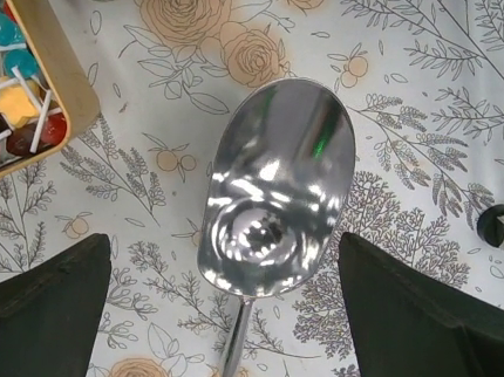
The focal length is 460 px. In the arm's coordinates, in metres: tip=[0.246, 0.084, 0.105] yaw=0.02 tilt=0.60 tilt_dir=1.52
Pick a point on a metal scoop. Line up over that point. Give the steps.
Metal scoop: pixel (281, 179)
Spot straight below the gripper: (222, 219)
Error right in the picture ≈ 0.021 m
Error up in the picture ≈ 0.015 m
Picture right, in the arm's axes = (cos(yaw), sin(yaw)) = (cos(0.02), sin(0.02)) = (1.000, 0.020)
Picture up, in the arm's axes = (-sin(yaw), cos(yaw)) = (-0.020, 1.000)
Move = error right × picture right + error up × picture up = 0.021 × (1.000, 0.020) + 0.015 × (-0.020, 1.000) = (0.021, 0.015) m
New position = tip + move = (0.246, 0.084) + (0.021, 0.015) = (0.267, 0.099) m
Length of the move = √(0.021² + 0.015²) = 0.026 m
Lined up already (within 0.02 m)? 0.026 ≥ 0.02, so no
